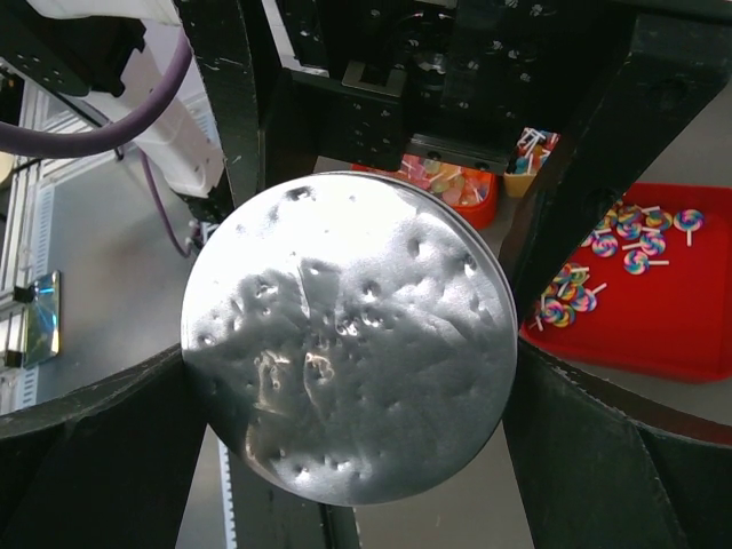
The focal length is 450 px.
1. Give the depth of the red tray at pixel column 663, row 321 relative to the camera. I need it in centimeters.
The red tray at pixel column 663, row 321 sits about 45.5 cm away.
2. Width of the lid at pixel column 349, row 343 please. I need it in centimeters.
About 8.0 cm.
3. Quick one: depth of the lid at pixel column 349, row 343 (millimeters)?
Around 107 mm.
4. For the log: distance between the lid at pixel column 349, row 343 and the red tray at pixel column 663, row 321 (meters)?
approx 0.467 m
